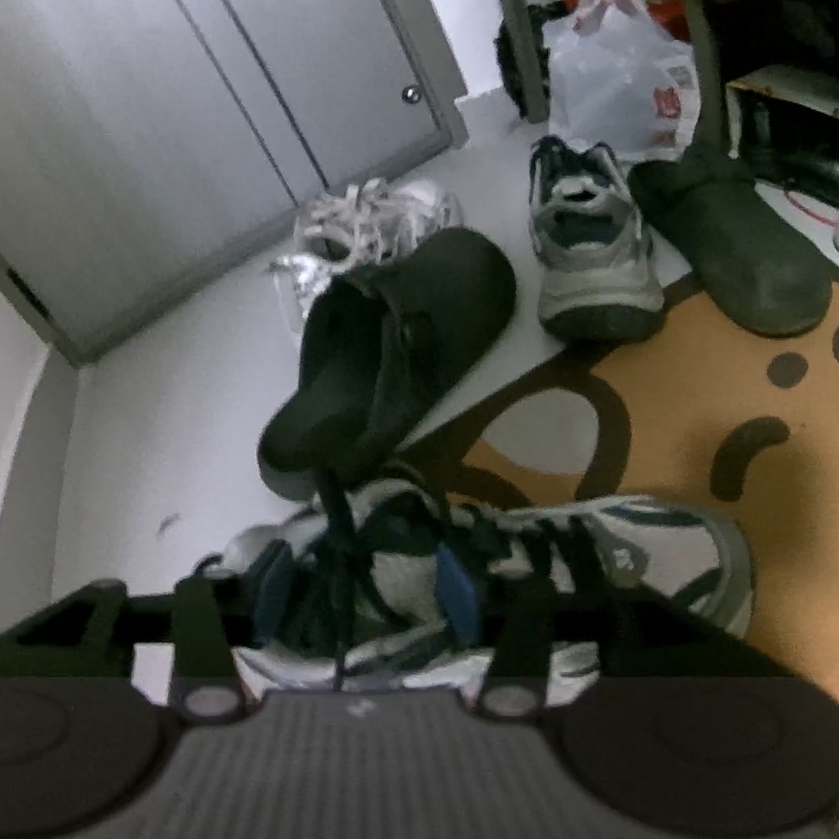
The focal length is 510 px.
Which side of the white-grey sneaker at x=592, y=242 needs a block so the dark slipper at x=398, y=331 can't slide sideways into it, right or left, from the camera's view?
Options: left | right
left
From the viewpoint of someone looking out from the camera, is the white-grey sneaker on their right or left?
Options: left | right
right
